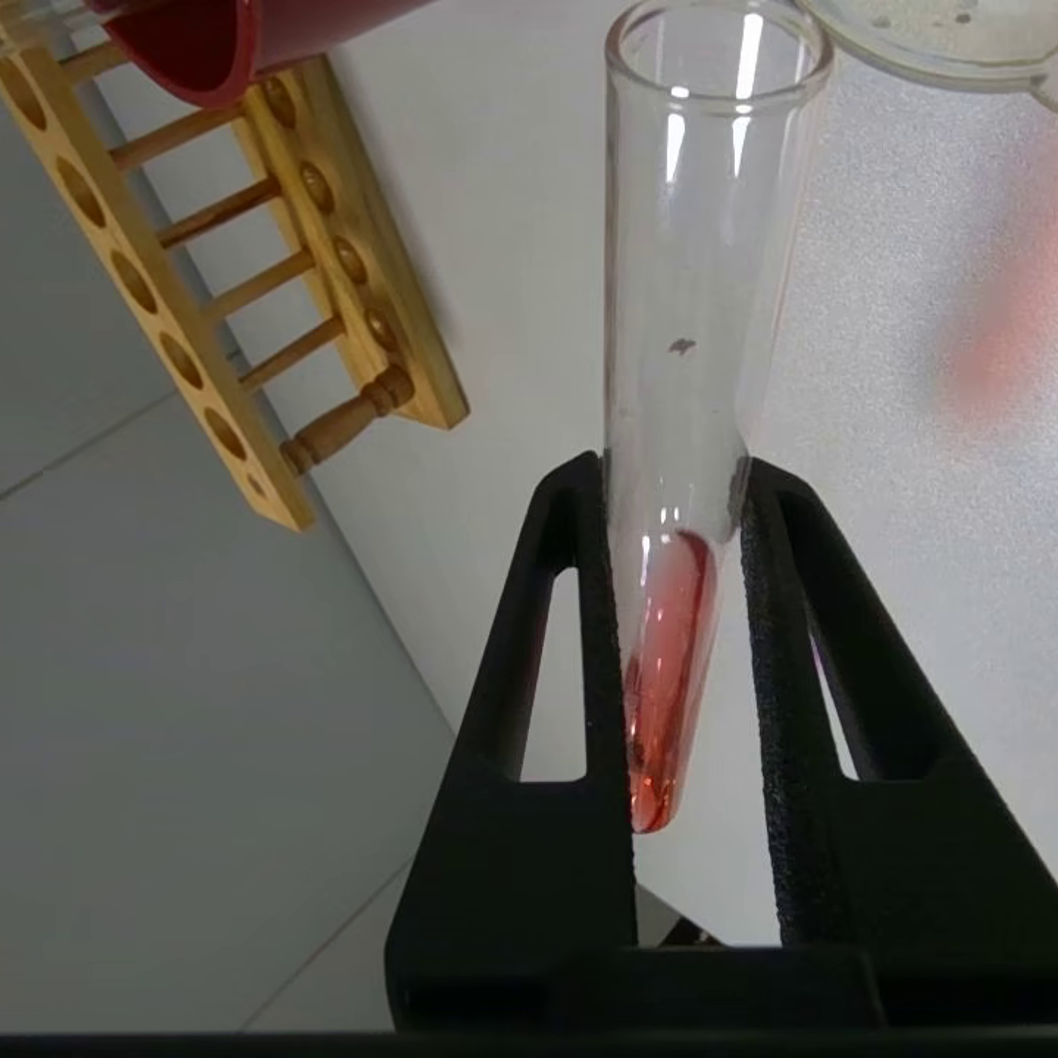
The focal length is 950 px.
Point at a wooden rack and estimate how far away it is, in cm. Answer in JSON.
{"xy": [290, 127], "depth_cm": 32.6}
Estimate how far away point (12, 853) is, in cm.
53.1
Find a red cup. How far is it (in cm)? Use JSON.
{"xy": [204, 46], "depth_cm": 19.1}
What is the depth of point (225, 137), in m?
0.390
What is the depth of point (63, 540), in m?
0.508
